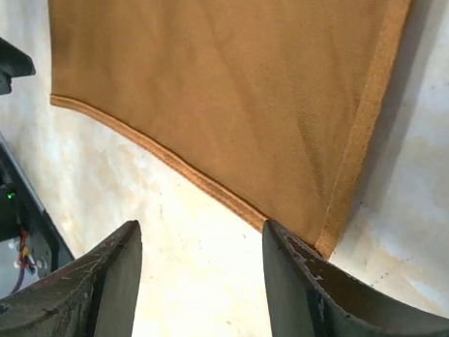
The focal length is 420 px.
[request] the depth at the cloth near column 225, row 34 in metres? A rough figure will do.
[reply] 0.18
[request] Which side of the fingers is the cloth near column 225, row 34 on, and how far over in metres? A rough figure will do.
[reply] right: 0.01
